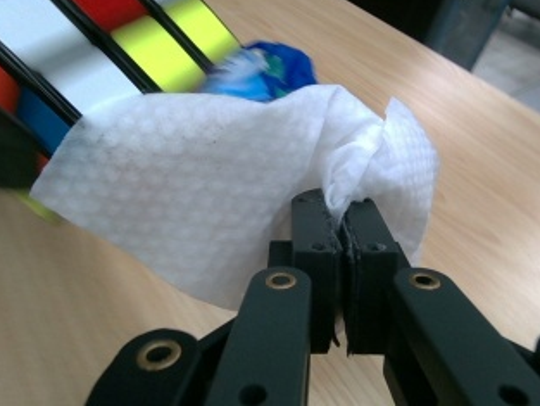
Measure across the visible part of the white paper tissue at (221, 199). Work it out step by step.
True size ≈ 11.3 cm
Endpoints: (53, 208), (432, 188)
Apparent size = √((432 − 53)² + (208 − 188)²) = 380 px
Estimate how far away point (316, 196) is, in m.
0.099
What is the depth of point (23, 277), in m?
0.184
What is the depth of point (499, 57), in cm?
241.2
